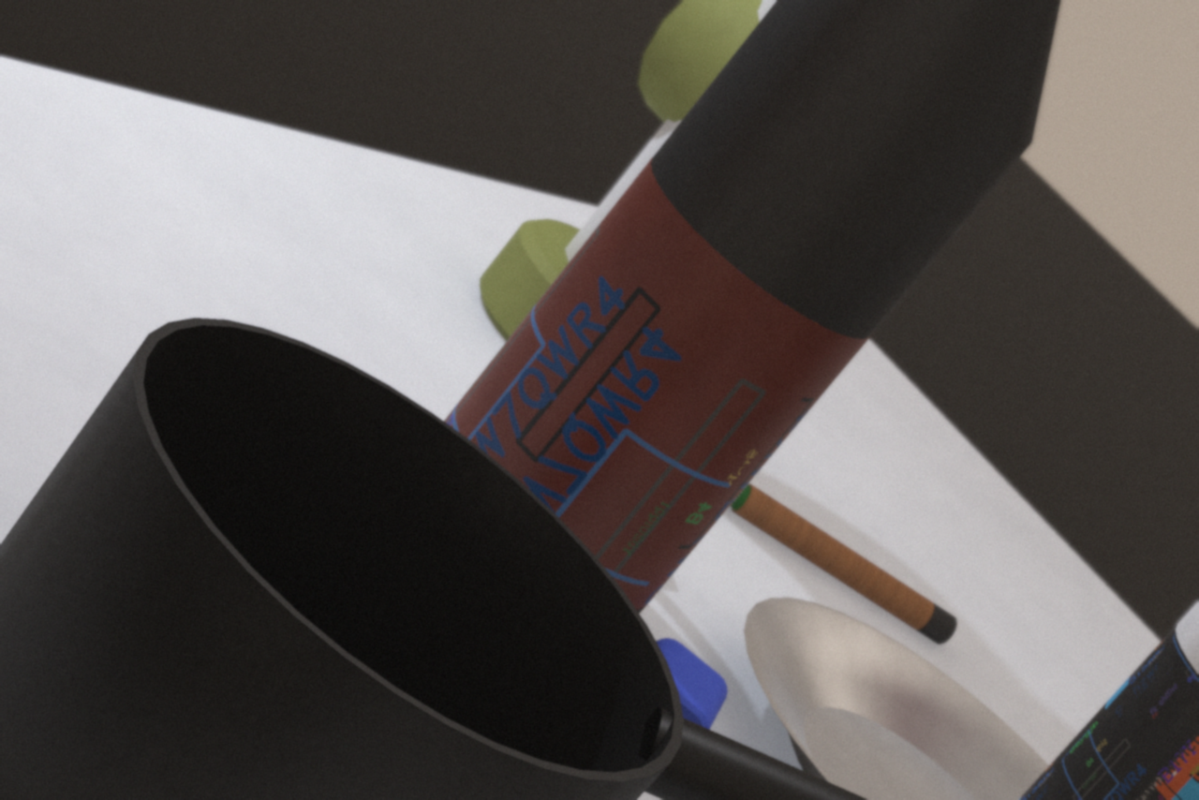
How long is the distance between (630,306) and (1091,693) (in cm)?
50.0

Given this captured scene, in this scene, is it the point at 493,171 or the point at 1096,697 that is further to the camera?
the point at 493,171

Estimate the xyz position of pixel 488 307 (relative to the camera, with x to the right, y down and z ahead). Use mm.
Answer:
(-44, -36, 1338)

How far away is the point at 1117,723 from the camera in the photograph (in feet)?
3.360

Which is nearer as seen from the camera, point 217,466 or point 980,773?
point 217,466

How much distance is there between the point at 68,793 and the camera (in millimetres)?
804

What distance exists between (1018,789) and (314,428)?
42.9cm

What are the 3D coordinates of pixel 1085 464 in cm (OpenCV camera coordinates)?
(64.9, 8.6, 453.2)

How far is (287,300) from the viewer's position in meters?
1.216

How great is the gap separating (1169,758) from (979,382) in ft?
11.572

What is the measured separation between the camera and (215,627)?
30.87 inches

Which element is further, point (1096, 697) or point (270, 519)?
point (1096, 697)

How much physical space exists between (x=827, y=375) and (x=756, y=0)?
1.000 feet

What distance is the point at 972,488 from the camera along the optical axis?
1.595 meters

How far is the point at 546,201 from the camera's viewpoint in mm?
1520

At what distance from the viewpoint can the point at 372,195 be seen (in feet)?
4.496

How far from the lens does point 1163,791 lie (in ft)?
3.301
